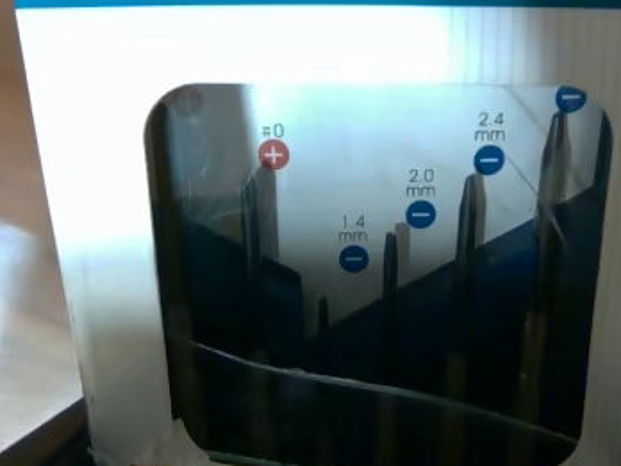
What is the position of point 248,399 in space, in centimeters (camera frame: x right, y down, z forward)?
(-0.8, 2.2, 7.7)

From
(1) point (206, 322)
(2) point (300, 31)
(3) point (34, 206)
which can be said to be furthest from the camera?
(3) point (34, 206)

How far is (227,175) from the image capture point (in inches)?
3.06

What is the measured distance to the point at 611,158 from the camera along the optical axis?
6.1 centimetres

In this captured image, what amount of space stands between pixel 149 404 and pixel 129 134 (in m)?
0.034

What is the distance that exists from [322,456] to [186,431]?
0.018 metres

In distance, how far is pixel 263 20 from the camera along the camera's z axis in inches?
2.28

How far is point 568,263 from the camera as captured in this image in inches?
2.72

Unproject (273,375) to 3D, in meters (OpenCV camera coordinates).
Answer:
(-0.005, 0.019, 0.078)

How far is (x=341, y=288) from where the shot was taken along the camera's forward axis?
0.081 meters

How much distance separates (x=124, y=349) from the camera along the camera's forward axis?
0.072m

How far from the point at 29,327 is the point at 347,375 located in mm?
263

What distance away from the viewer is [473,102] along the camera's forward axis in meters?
0.073

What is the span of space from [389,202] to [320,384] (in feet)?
0.085

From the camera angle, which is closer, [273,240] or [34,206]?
[273,240]

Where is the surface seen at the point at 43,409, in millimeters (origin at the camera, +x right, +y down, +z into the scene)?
(-133, 88, 302)

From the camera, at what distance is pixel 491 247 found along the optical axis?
0.076 metres

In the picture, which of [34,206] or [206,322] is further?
[34,206]

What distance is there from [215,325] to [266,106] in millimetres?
30

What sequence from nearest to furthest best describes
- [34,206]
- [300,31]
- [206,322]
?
1. [300,31]
2. [206,322]
3. [34,206]

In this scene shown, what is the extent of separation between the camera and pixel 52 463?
0.229ft
